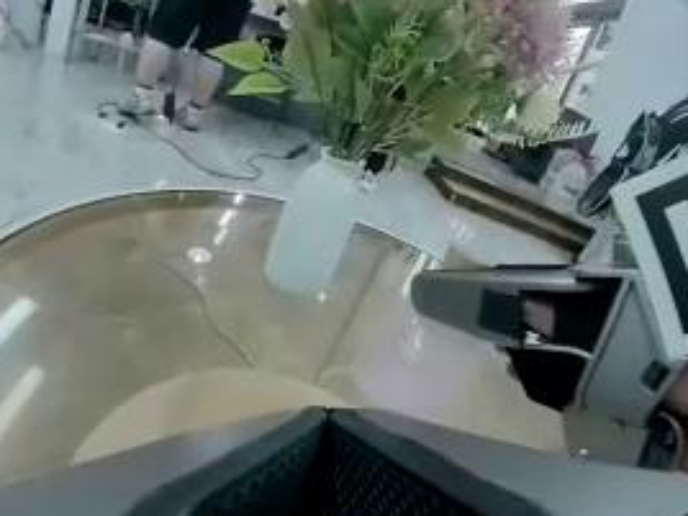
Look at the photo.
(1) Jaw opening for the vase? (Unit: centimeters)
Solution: 5.8 cm, roughly.
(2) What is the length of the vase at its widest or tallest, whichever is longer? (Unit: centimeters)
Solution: Maybe 12.1 cm.
